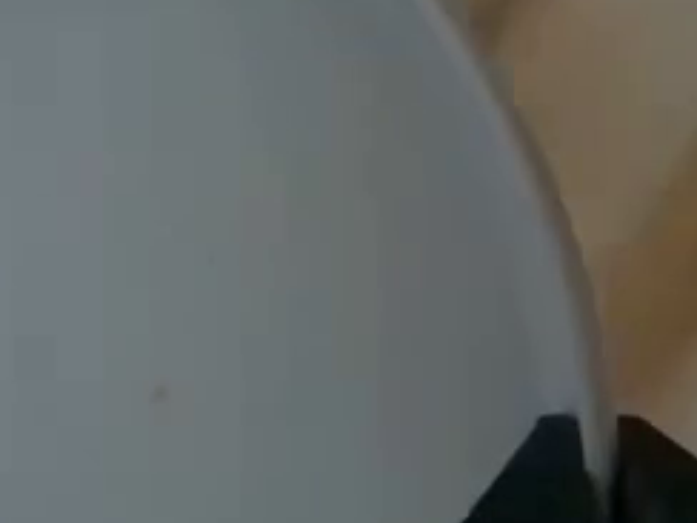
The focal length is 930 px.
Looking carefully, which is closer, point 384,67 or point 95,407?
point 384,67

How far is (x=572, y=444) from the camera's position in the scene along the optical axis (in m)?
0.092

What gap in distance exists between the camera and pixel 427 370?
4.81 inches

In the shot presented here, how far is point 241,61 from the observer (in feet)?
0.418

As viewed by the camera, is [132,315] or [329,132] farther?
[132,315]

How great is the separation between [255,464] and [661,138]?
104 millimetres

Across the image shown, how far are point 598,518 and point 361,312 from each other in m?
0.050

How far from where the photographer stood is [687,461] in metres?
0.087

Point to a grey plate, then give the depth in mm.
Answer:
(29, 275), 152 mm

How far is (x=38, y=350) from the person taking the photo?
15.4 centimetres

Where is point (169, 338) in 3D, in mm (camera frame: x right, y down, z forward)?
(-26, 12, 144)

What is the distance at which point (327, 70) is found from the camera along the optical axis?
12.1 cm

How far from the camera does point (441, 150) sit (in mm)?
114

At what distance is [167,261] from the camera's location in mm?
142

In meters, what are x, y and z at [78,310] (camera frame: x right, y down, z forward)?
(-0.040, 0.008, 0.150)

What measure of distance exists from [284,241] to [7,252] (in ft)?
0.157

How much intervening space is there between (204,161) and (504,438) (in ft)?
0.185

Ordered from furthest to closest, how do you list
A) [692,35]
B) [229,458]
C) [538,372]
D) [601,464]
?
[692,35] > [229,458] > [538,372] > [601,464]
